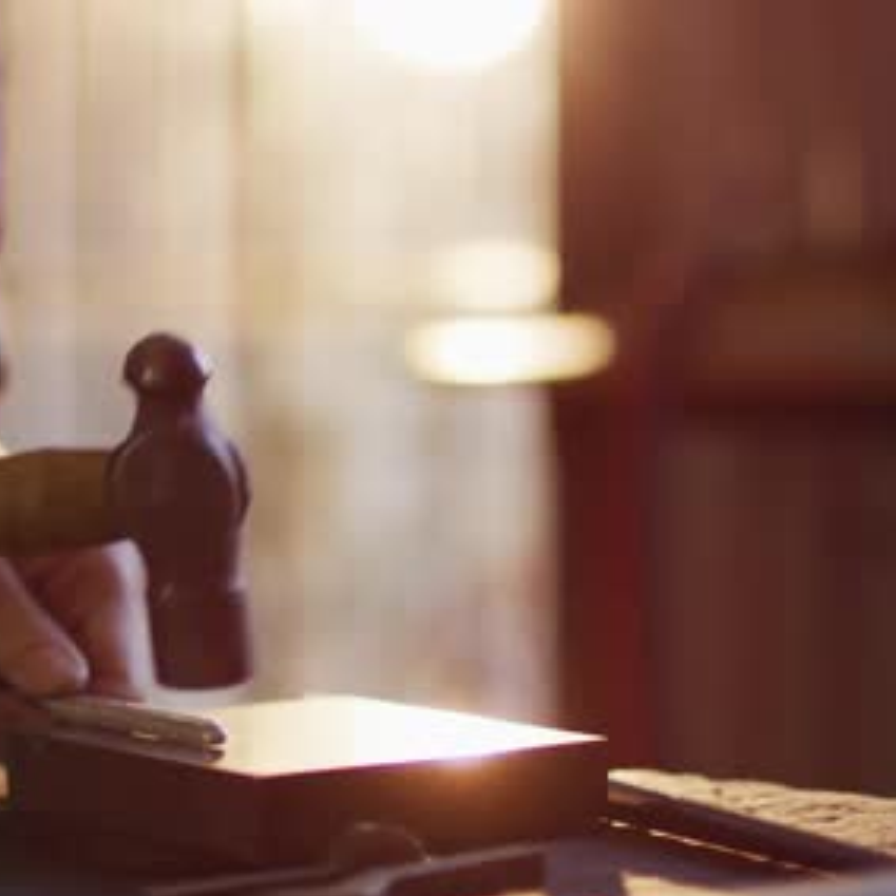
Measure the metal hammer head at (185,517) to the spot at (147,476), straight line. 0.015 m
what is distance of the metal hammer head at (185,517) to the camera 0.926 m
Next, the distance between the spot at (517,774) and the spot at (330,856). 0.075 m
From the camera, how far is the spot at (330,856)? 0.820 m
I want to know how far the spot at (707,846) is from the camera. 0.871 m
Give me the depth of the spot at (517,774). 0.873 m
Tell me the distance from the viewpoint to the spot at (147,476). 0.926 m
